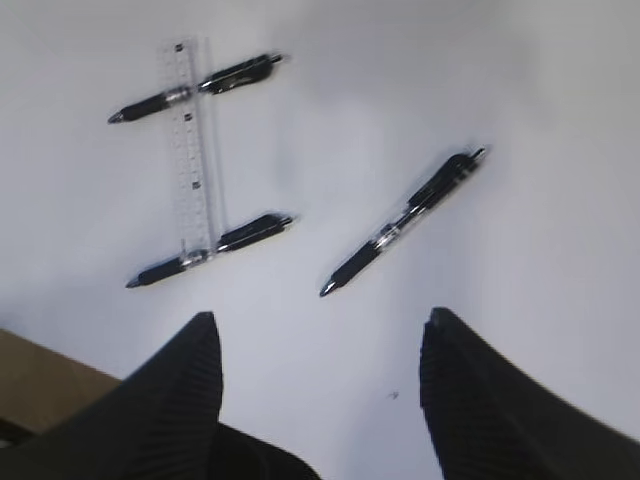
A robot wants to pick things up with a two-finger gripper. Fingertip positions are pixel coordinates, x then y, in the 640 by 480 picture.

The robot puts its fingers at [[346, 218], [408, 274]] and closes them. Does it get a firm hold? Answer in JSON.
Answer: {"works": true}

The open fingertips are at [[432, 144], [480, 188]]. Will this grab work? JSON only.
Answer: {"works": false, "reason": "off_balance"}

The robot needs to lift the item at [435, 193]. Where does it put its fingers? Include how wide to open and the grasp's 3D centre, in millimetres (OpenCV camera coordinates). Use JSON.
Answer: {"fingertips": [[371, 212], [411, 251]], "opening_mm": 37, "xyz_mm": [47, 7, 330]}

